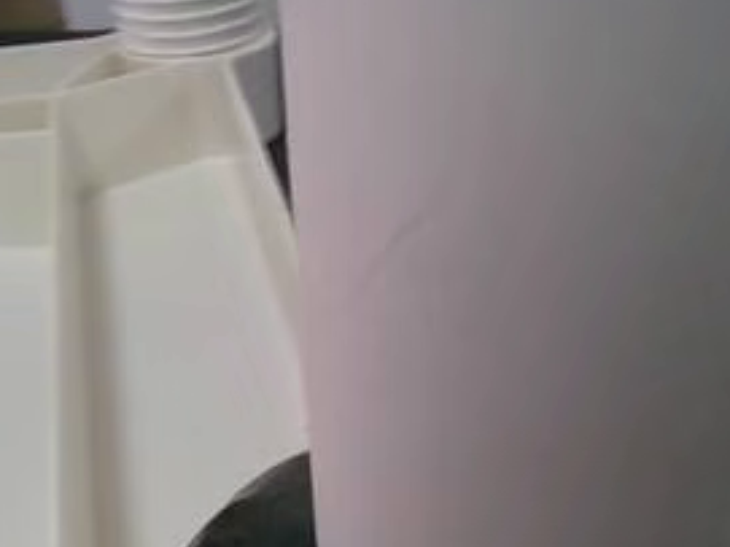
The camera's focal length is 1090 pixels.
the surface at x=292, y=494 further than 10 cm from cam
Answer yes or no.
No
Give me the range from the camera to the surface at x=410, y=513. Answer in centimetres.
5
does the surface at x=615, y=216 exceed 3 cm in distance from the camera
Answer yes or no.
Yes
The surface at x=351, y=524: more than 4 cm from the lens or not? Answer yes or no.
Yes
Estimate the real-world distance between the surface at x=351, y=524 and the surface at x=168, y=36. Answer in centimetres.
34
